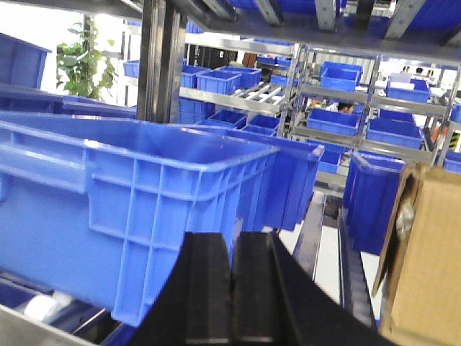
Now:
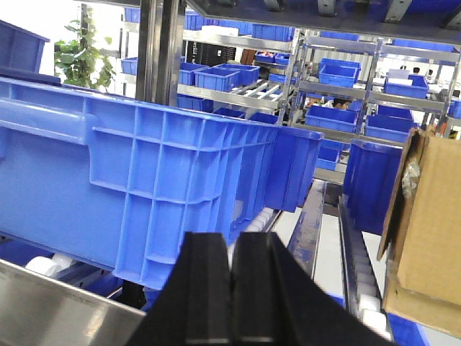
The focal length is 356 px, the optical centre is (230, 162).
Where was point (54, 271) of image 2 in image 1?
[54, 310]
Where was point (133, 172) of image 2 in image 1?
[131, 219]
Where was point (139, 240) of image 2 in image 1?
[137, 284]
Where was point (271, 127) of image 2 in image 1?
[270, 153]
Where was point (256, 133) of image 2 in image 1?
[254, 164]
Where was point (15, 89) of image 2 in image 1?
[17, 134]
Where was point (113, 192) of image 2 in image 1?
[112, 238]
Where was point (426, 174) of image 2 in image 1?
[420, 217]
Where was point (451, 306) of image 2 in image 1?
out of view
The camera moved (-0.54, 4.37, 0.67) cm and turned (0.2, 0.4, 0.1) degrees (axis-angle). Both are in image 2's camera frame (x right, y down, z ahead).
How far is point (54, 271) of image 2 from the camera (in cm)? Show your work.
In image 1: (54, 310)
Lens distortion: small
With the camera's turn undone = (54, 310) rotated by (-0.2, -0.4, -0.1) degrees = (51, 312)
Shift in y = 312 - 271 = 41 px
Pixels from centre = 312 - 162 = 150 px
Depth = (focal length * move down - pixels from centre * move ahead) / shift = (356 * 4.37 - 150 * 0.67) / 41 = (1555.72 - 100.5) / 41 = 1455.22 / 41 = 35.5 cm
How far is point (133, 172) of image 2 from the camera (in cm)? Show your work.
In image 1: (131, 219)
Lens distortion: small
With the camera's turn undone = (131, 219) rotated by (-0.2, -0.4, -0.1) degrees = (128, 221)
Shift in y = 221 - 172 = 49 px
Pixels from centre = 221 - 162 = 59 px
Depth = (focal length * move down - pixels from centre * move ahead) / shift = (356 * 4.37 - 59 * 0.67) / 49 = (1555.72 - 39.53) / 49 = 1516.19 / 49 = 30.9 cm
